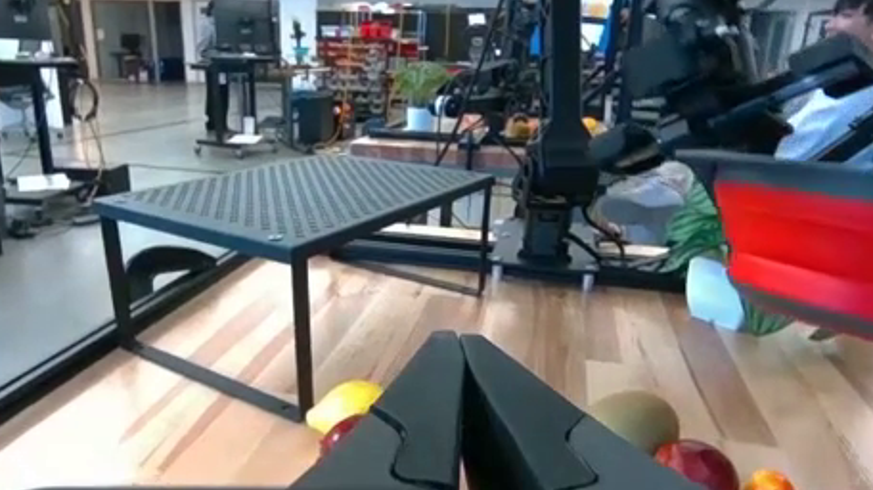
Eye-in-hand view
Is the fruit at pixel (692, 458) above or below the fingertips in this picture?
below
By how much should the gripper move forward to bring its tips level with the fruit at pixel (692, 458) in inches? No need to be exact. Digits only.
8
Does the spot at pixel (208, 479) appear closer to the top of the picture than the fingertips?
no
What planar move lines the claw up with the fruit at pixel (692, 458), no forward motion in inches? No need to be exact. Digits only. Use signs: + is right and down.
[6, 7]
